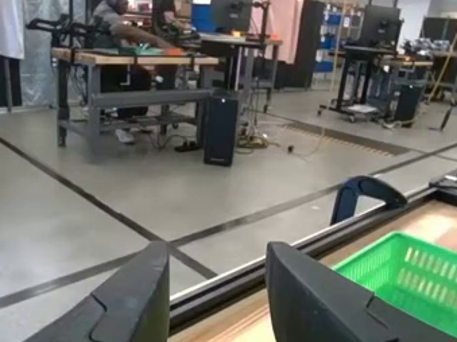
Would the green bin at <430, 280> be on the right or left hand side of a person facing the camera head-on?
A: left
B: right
A
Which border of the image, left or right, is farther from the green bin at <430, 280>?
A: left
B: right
A
